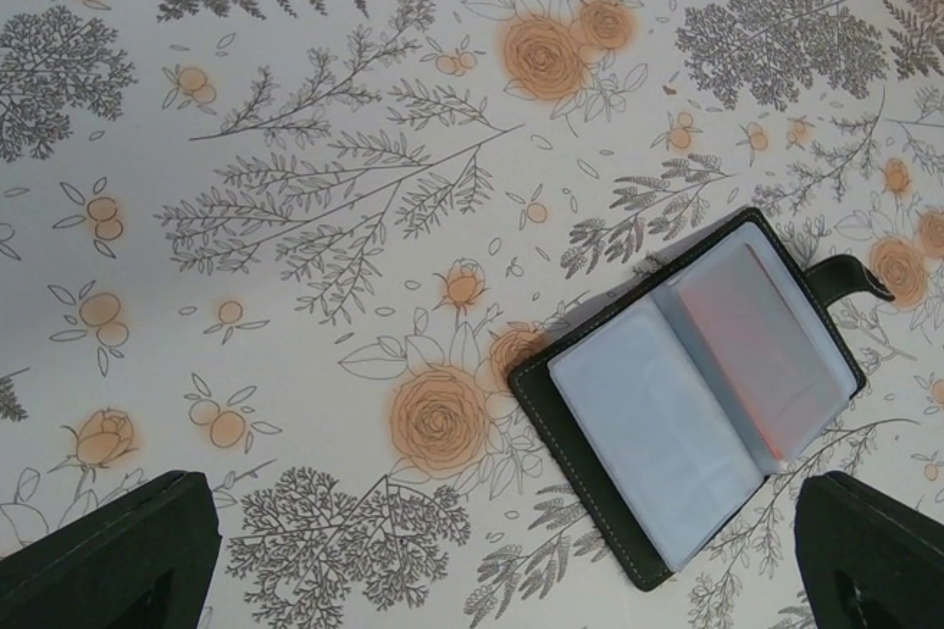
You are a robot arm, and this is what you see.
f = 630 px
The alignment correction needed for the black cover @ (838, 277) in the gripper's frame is 16 cm right and 5 cm down.
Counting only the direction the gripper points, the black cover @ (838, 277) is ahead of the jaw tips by 21 cm.
